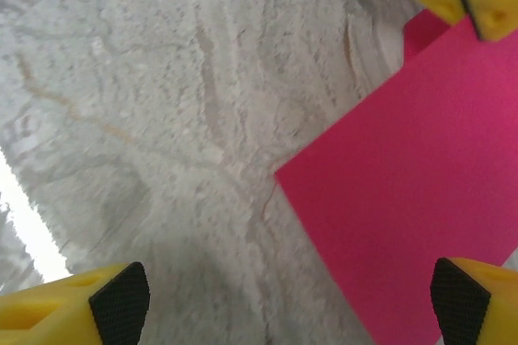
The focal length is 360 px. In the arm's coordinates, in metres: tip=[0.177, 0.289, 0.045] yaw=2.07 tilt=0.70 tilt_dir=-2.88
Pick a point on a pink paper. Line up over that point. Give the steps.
Pink paper: at (446, 165)
Going straight down, the gripper lands at: (271, 265)
Error right in the image ≈ 0.049 m
Error up in the image ≈ 0.030 m
Image right, in the arm's axes = (cos(yaw), sin(yaw)) = (cos(2.07), sin(2.07)) = (-0.479, 0.878)
Image up, in the arm's axes = (-sin(yaw), cos(yaw)) = (-0.878, -0.479)
Move = error right × image right + error up × image up = 0.049 × (-0.479, 0.878) + 0.030 × (-0.878, -0.479) = (-0.050, 0.029) m
Goal = tip + move = (0.177, 0.289) + (-0.050, 0.029) = (0.127, 0.318) m
Length of the move = √((-0.050)² + 0.029²) = 0.058 m
Lined up to begin with (within 0.02 m)? 0.058 ≥ 0.02, so no
